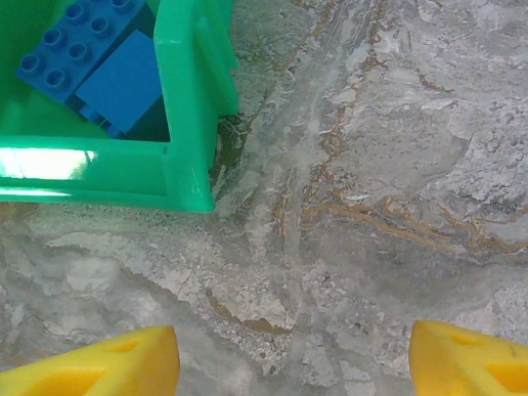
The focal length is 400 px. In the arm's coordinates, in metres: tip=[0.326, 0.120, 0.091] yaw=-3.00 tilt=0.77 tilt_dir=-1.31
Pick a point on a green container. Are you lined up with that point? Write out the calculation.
Green container: pixel (191, 99)
Going straight down, the gripper lands at: (314, 335)
Offset right in the picture ≈ -0.032 m
Offset up in the picture ≈ 0.072 m
Picture right, in the arm's axes = (cos(yaw), sin(yaw)) = (cos(-3.00), sin(-3.00)) = (-0.990, -0.141)
Picture up, in the arm's axes = (-sin(yaw), cos(yaw)) = (0.141, -0.990)
Move = offset right × picture right + offset up × picture up = -0.032 × (-0.990, -0.141) + 0.072 × (0.141, -0.990) = (0.042, -0.067) m
Target = tip + move = (0.326, 0.120) + (0.042, -0.067) = (0.368, 0.053) m
Distance to move = √(0.042² + (-0.067)²) = 0.079 m
Lined up (within 0.02 m)? 0.079 ≥ 0.02, so no
